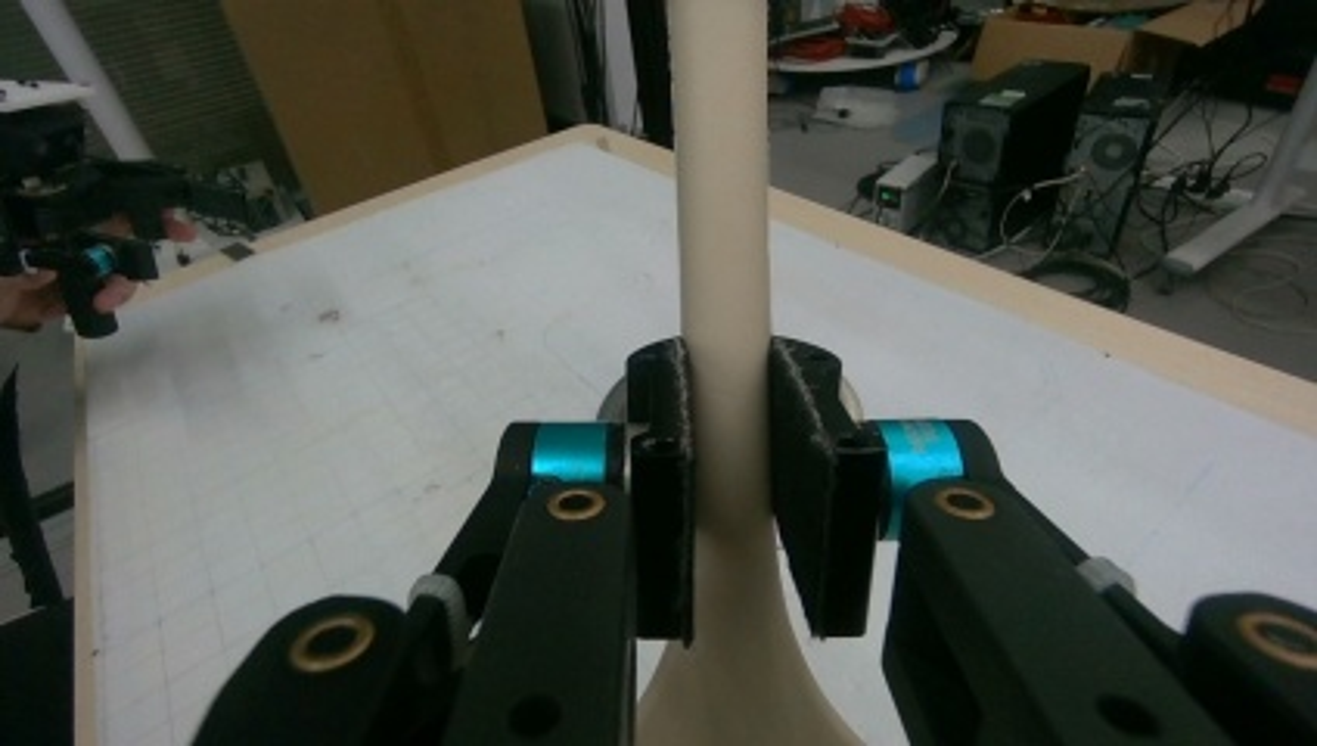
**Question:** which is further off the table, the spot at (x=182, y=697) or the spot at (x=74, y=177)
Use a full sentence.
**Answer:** The one that's higher is the spot at (x=74, y=177).

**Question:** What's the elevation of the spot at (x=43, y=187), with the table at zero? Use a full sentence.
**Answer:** Measured up from the table, the spot at (x=43, y=187) is at 143 mm.

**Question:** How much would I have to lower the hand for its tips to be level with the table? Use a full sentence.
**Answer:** The fingertips are 179 mm off the table.

